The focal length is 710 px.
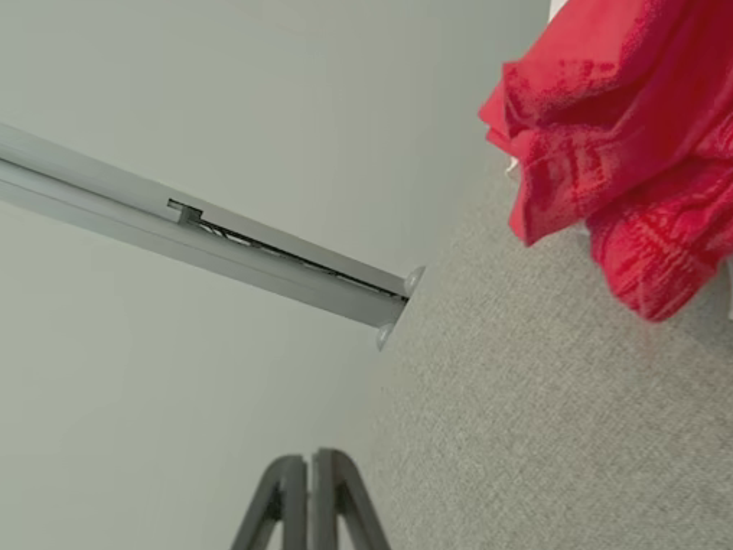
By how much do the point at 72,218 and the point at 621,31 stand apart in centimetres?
64.3

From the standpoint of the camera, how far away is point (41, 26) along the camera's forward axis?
0.657 m

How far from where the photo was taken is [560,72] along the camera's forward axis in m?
0.170

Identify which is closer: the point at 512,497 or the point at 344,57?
the point at 512,497

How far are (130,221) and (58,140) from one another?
0.098 metres

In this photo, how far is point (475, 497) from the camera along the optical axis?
0.294m

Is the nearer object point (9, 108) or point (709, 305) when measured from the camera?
point (709, 305)

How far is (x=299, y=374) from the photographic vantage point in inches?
31.36

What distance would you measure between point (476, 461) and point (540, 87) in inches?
7.08

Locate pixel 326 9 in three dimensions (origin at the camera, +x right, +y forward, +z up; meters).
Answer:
(-0.040, 0.691, 0.236)

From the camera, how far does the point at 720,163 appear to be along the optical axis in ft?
0.566

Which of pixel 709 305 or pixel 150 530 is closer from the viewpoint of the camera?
pixel 709 305

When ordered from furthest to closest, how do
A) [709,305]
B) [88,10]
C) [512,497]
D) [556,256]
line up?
[88,10], [556,256], [512,497], [709,305]

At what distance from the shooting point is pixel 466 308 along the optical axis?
1.273 ft

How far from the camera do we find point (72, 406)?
763 mm

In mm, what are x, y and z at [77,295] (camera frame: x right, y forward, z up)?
(-306, 730, -19)

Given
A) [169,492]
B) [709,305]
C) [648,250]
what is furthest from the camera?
[169,492]

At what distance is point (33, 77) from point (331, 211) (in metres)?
0.305

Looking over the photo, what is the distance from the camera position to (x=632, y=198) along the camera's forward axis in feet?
0.600

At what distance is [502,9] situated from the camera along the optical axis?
28.17 inches

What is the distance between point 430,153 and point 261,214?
0.583 feet

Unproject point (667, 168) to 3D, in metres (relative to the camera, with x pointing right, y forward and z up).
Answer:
(0.068, 0.177, 0.024)

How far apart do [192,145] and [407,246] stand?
239 mm
